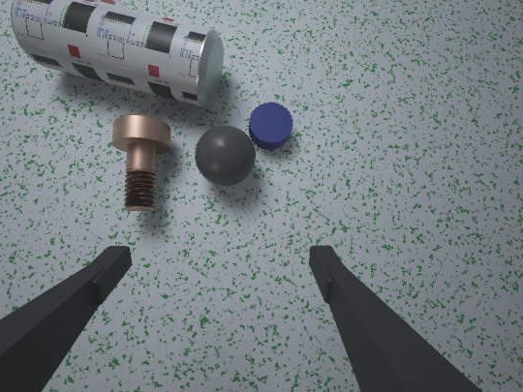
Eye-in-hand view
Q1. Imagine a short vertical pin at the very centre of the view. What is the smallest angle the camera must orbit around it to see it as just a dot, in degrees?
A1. about 9°

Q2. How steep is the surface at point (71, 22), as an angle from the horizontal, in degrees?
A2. about 17°

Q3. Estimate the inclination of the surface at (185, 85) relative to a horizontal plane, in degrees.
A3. about 64°

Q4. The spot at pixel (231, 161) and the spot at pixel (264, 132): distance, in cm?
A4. about 4.4 cm

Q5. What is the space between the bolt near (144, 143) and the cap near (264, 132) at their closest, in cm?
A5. about 5.9 cm

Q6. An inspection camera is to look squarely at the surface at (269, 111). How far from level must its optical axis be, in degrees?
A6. about 90°

